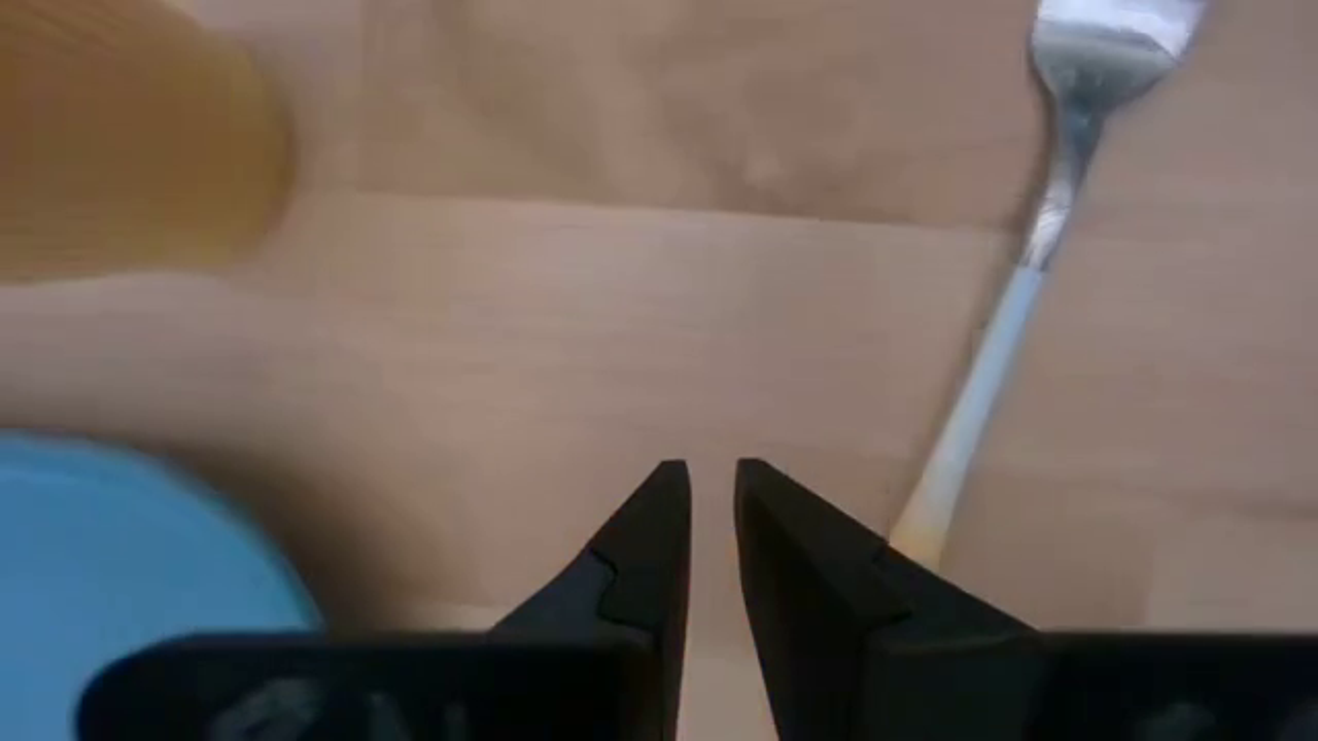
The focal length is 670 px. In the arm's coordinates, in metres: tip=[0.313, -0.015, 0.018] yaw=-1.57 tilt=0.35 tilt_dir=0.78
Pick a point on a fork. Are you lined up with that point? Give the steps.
Fork: at (1012, 309)
Where the gripper would land: (744, 444)
Gap right in the picture ~ 0.050 m
Gap up in the picture ~ 0.028 m
Picture right, in the arm's axes = (cos(yaw), sin(yaw)) = (cos(-1.57), sin(-1.57)) = (0.001, -1.000)
Picture up, in the arm's axes = (-sin(yaw), cos(yaw)) = (1.000, 0.001)
Move = gap right * picture right + gap up * picture up = 0.050 * (0.001, -1.000) + 0.028 * (1.000, 0.001) = (0.028, -0.050) m
Target = tip + move = (0.313, -0.015) + (0.028, -0.050) = (0.341, -0.065) m
Distance to move = sqrt(0.028**2 + (-0.050)**2) = 0.057 m
Lined up (within 0.02 m)? 0.057 >= 0.02, so no
